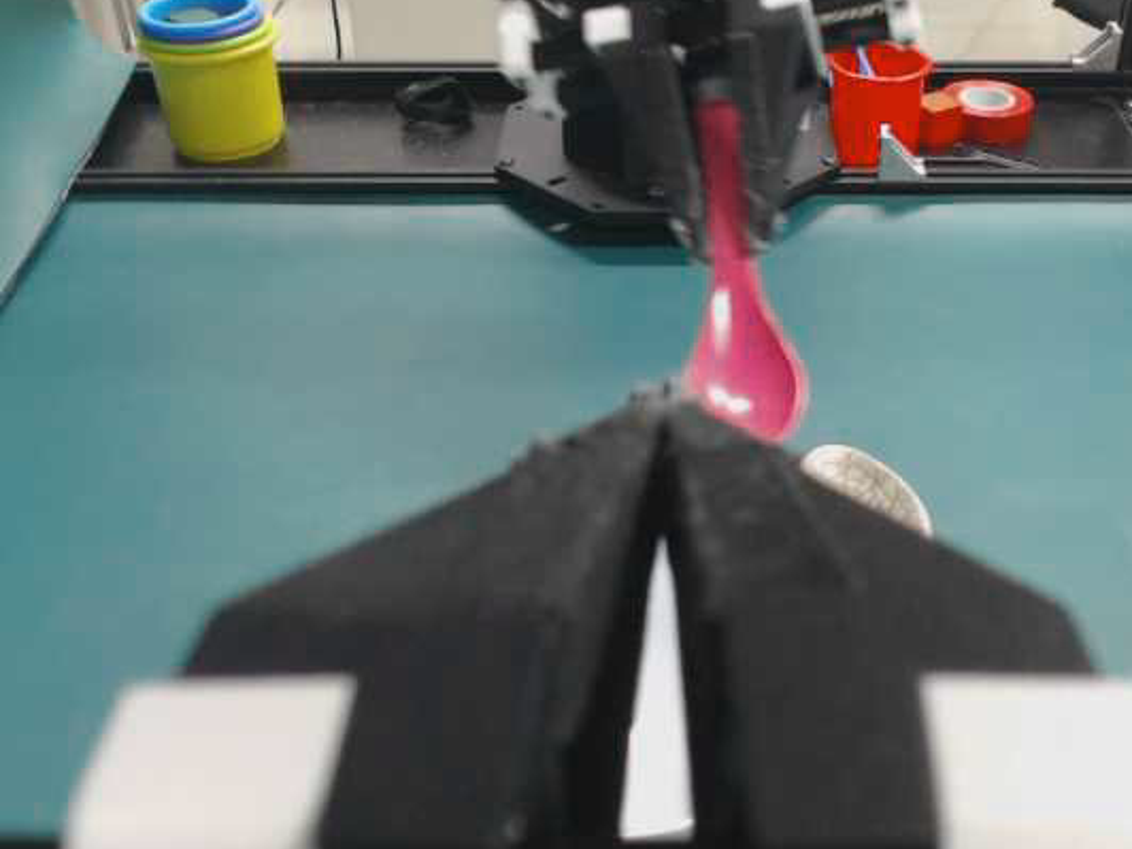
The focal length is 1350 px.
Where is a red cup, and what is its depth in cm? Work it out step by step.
Position in the image: (877, 96)
Edges: (830, 109), (919, 105)
Apparent size = √((919 − 830)² + (109 − 105)²) = 89 px
Real size ≈ 5.6 cm
Depth = focal length × real size / apparent size = 1350 × 5.6 / 89 = 84.9 cm
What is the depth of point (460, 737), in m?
0.06
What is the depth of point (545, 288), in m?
0.75
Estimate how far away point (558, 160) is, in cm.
82.1
